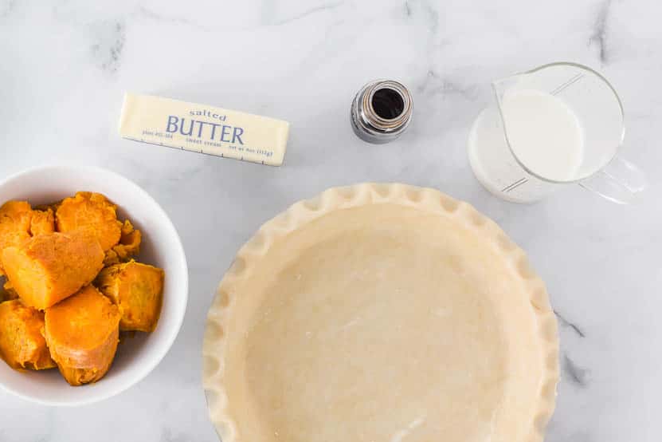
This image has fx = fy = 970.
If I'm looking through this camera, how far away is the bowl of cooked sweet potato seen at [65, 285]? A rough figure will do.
63 centimetres

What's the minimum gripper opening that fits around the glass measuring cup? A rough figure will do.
10 centimetres

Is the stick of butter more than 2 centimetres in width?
yes

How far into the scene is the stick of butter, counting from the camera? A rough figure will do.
72 centimetres

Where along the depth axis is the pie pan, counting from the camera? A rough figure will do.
72 centimetres

